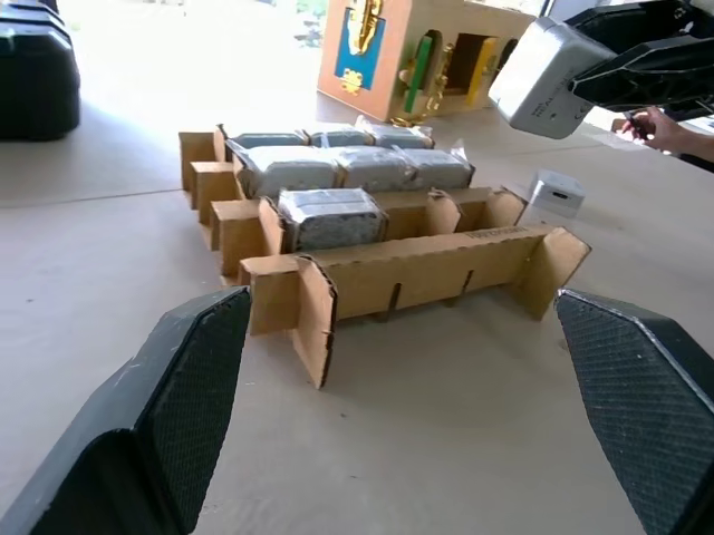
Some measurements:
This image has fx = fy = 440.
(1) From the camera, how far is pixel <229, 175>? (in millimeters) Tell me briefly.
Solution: 222 mm from the camera.
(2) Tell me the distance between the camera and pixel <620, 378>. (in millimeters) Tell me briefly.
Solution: 78 mm, roughly.
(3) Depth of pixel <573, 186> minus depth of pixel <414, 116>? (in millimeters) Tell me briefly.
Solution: -112 mm, approximately.
